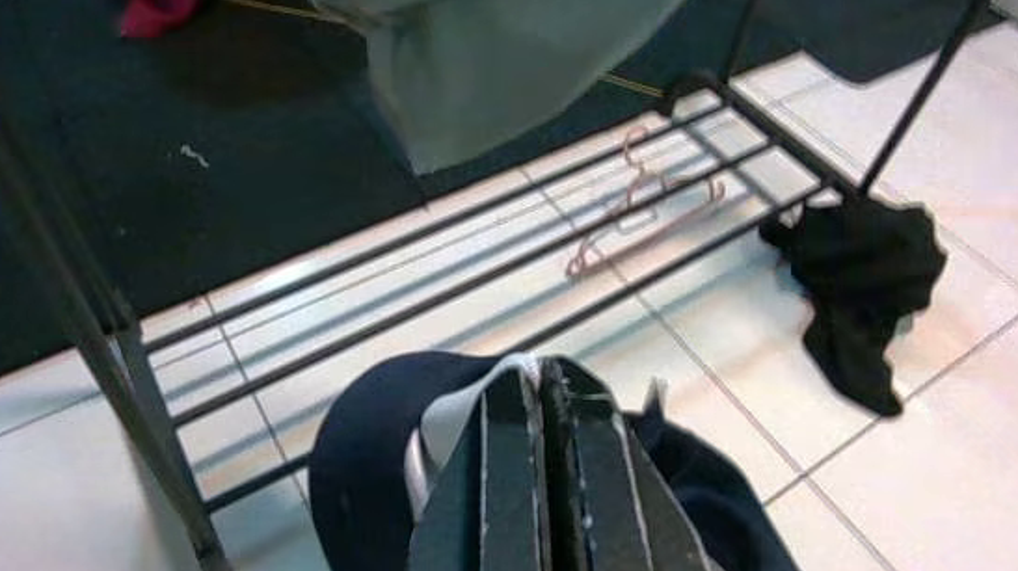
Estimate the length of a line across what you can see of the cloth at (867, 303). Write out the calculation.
Actual span ≈ 20.1 cm
Endpoints: (808, 327), (939, 275)
Apparent span = √((939 − 808)² + (327 − 275)²) = 141 px
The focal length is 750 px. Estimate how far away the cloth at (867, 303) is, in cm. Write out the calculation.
Depth = focal length × actual span / apparent span = 750 × 20.1 / 141 = 106.9 cm
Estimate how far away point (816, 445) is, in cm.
100.6
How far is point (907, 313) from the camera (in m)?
1.104
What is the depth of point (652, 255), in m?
1.178
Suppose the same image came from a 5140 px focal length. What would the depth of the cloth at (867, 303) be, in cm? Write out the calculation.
Depth = focal length × actual span / apparent span = 5140 × 20.1 / 141 = 732.7 cm
